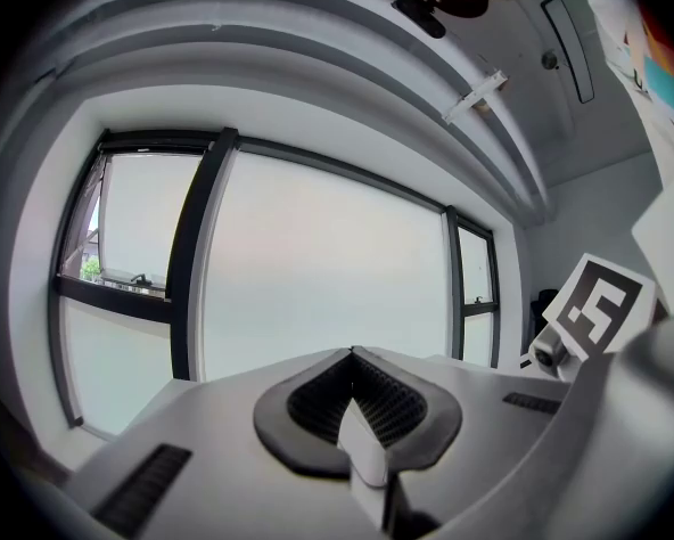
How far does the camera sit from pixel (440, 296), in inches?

about 45.7 inches

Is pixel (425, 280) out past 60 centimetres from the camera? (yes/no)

yes

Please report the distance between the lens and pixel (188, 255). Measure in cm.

about 56.4 centimetres

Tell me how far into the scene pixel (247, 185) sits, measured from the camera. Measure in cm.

about 76.7 centimetres

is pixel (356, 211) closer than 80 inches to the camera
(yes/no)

yes

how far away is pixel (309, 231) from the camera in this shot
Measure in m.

about 0.858 metres

